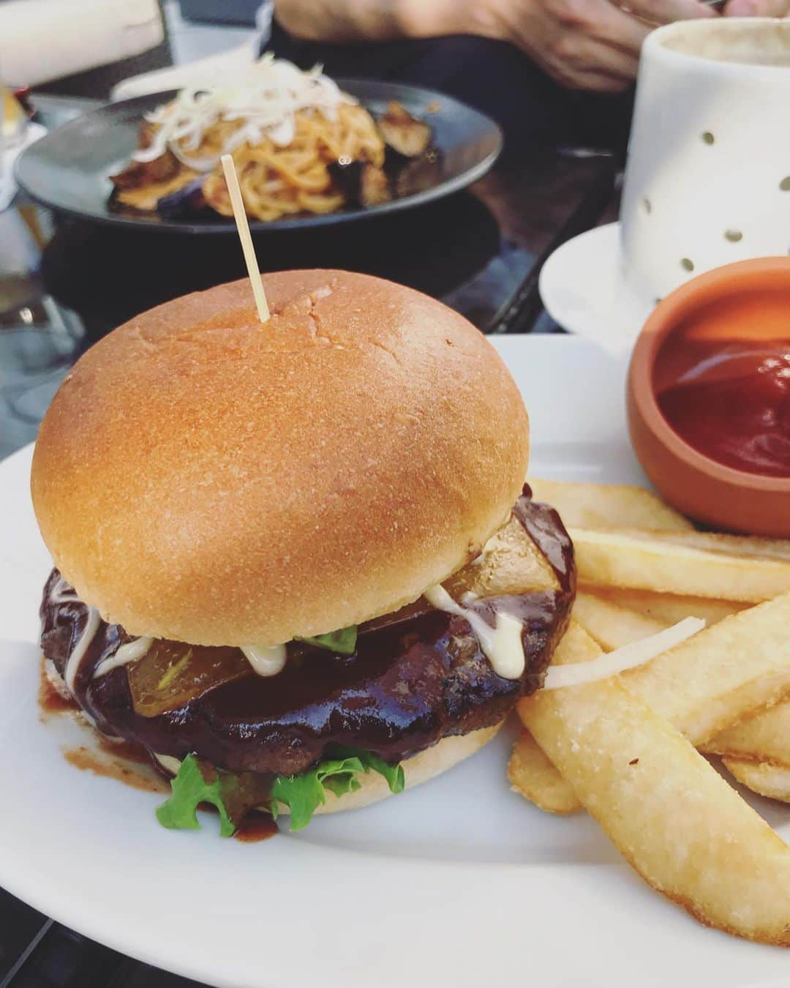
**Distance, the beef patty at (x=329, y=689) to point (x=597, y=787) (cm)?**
roughly 6 centimetres

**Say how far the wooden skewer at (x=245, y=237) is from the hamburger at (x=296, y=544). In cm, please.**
roughly 7 centimetres

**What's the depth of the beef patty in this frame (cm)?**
roughly 26 centimetres

